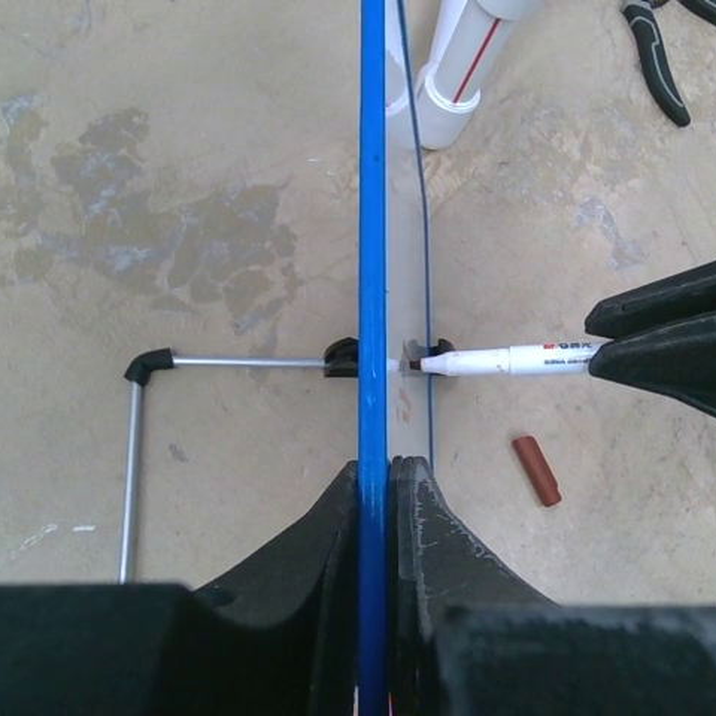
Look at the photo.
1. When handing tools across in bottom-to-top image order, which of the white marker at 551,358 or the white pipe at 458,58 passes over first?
the white marker
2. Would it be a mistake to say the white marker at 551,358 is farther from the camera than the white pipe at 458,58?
yes
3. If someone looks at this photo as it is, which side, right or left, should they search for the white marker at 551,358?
right
